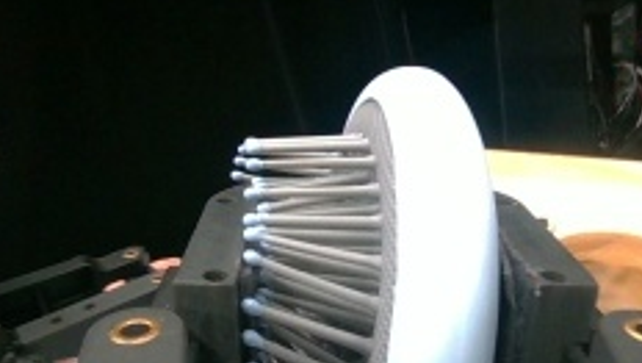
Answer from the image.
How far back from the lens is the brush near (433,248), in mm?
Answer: Approx. 76 mm.
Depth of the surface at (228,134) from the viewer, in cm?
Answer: Approx. 133.3 cm.
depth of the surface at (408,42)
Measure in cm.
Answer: Approx. 150.3 cm.
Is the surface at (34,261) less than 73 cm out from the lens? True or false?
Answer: False.
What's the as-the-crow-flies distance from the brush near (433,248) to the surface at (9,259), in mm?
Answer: Approx. 1147 mm.
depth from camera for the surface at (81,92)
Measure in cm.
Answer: Approx. 110.1 cm.
